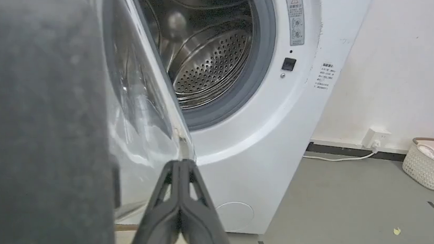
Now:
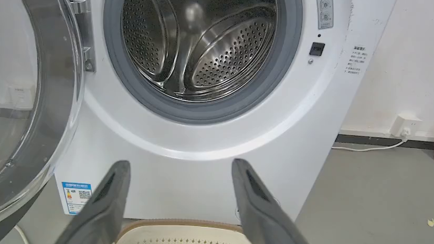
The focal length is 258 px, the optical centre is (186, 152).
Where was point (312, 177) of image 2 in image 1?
[284, 185]
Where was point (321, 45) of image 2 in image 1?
[293, 61]
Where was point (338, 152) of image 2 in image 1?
[313, 161]
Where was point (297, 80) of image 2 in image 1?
[271, 92]
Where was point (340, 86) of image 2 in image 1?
[310, 99]
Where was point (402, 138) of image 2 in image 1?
[373, 149]
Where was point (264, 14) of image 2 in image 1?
[244, 26]
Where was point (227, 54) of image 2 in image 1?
[208, 63]
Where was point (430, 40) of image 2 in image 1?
[399, 58]
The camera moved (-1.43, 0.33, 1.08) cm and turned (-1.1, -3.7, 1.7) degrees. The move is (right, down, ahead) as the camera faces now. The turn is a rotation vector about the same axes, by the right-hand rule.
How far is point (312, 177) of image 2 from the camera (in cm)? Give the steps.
Same point in image 1: (284, 185)
Lens distortion: small
With the camera's turn undone = (284, 185) rotated by (1.1, 3.7, -1.7) degrees = (304, 178)
Parallax in x = 304 - 312 = -8 px, too small to triangulate
Depth ≈ 58.2 cm
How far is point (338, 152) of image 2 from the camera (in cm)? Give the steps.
Same point in image 1: (313, 161)
Lens distortion: small
With the camera's turn undone = (313, 161) rotated by (1.1, 3.7, -1.7) degrees = (335, 152)
Parallax in x = 335 - 338 = -3 px, too small to triangulate
Depth ≈ 108.8 cm
